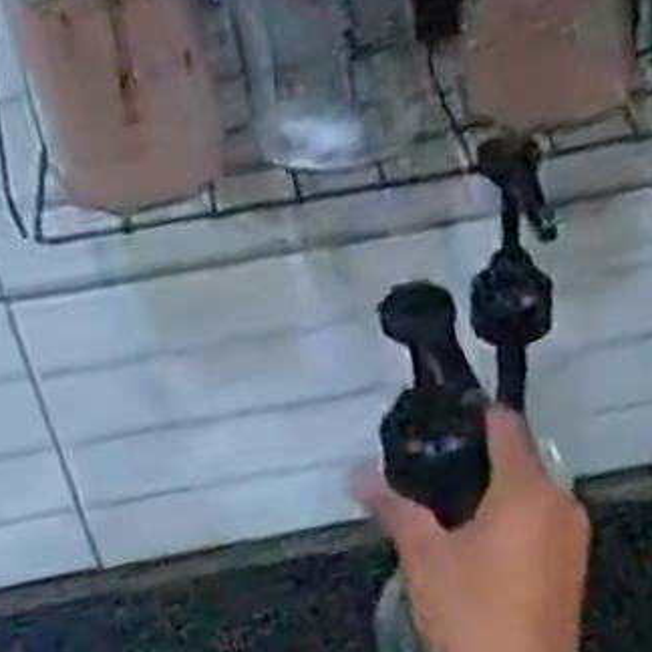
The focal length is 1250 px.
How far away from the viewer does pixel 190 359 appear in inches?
34.10

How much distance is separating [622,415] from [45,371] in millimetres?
439

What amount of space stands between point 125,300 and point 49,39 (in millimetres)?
253

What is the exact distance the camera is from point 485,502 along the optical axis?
0.520 meters

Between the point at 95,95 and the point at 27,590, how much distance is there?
47.0cm

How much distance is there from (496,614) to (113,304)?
412mm

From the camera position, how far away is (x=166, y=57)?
613 mm

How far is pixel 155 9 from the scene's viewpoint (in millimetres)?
607

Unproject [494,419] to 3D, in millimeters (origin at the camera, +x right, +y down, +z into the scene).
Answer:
(72, 40, 529)

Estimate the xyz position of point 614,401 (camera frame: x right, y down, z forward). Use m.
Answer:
(0.223, 0.059, 0.959)

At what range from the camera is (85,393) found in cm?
85.9

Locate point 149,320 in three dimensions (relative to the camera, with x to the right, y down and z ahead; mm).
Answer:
(-117, -2, 839)

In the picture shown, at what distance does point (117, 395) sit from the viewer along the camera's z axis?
86.7 cm

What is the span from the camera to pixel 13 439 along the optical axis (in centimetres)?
86.9

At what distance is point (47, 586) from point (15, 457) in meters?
0.124

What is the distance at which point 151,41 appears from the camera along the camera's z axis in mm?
608

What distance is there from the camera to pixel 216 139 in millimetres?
654

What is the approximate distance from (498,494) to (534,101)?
0.252 m
